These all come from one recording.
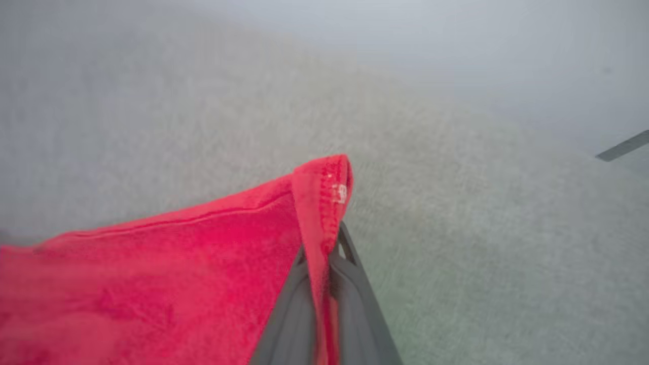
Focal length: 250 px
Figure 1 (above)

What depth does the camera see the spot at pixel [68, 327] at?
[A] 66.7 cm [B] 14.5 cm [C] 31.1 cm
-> B
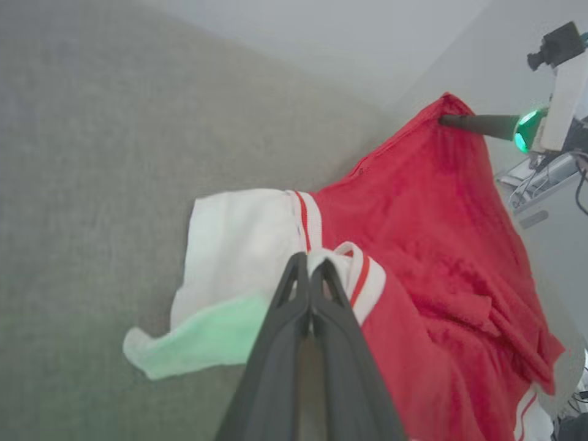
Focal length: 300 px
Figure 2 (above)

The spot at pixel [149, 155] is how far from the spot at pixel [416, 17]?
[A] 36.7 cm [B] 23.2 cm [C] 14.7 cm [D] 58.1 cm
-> D
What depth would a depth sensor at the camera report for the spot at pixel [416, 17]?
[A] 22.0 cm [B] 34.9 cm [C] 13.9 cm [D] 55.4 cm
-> D
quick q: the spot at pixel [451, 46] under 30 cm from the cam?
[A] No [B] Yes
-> A
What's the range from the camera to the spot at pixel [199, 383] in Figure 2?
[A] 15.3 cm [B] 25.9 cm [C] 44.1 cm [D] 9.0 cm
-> A
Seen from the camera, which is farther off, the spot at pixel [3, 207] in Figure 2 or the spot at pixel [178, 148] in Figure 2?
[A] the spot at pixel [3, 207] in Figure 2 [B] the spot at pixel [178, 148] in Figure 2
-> B
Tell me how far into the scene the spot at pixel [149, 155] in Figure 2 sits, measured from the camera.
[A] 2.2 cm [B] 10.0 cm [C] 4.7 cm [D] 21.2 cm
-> D
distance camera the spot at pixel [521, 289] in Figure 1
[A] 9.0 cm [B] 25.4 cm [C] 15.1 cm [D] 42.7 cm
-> C
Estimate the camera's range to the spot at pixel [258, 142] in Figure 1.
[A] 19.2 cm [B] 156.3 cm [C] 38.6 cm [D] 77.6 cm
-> A
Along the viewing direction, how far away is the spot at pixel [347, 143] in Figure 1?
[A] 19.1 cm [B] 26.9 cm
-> A
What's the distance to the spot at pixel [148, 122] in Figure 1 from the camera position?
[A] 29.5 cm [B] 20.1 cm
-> B
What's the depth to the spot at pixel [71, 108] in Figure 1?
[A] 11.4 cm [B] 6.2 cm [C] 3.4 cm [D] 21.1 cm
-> D
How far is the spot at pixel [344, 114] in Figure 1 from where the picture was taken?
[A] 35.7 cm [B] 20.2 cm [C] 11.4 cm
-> B
